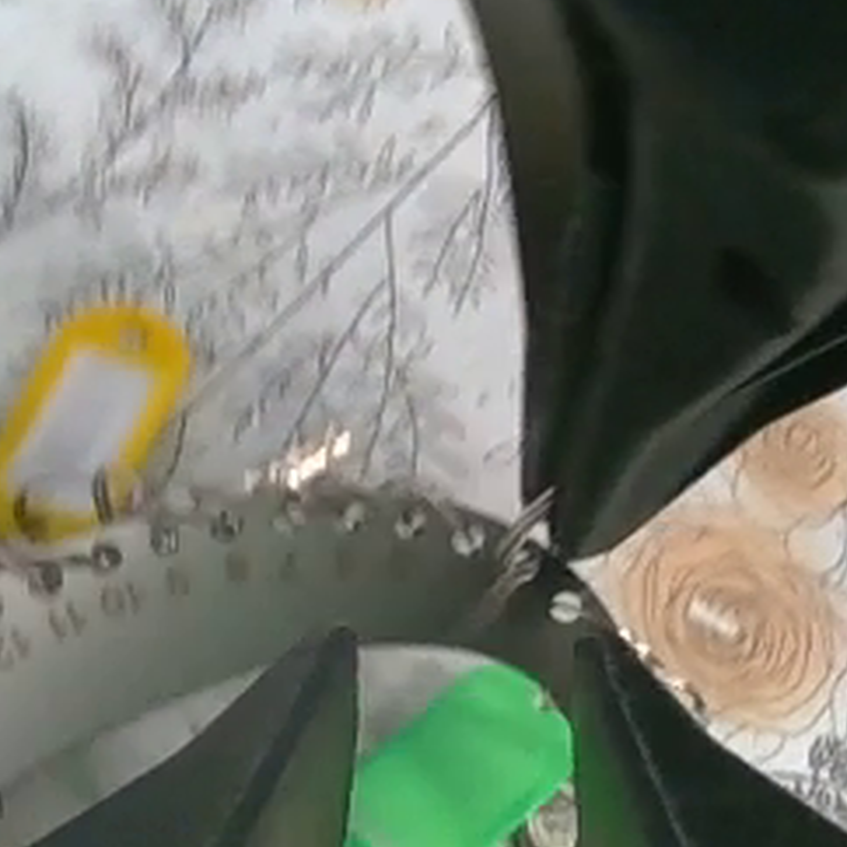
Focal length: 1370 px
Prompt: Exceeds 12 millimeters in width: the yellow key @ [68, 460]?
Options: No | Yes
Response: Yes

